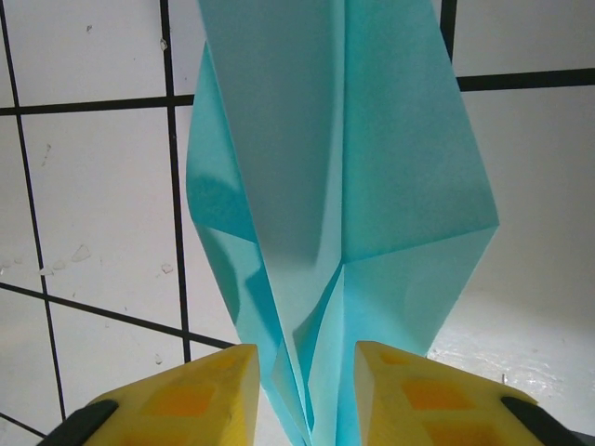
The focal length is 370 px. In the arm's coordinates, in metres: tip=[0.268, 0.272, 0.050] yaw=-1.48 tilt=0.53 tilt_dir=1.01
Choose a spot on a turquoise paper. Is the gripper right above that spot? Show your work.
Turquoise paper: pixel (341, 202)
Spot straight below the gripper: (342, 320)
Offset right in the picture: about -0.001 m
Offset up in the picture: about 0.037 m
Picture right, in the arm's axes = (cos(yaw), sin(yaw)) = (cos(-1.48), sin(-1.48)) = (0.091, -0.996)
Picture up, in the arm's axes = (-sin(yaw), cos(yaw)) = (0.996, 0.091)
Move = offset right * picture right + offset up * picture up = -0.001 * (0.091, -0.996) + 0.037 * (0.996, 0.091) = (0.037, 0.004) m
Target = tip + move = (0.268, 0.272) + (0.037, 0.004) = (0.305, 0.276) m
Distance to move = sqrt(0.037^2 + 0.004^2) = 0.037 m
Lined up (within 0.02 m)? 0.037 >= 0.02, so no
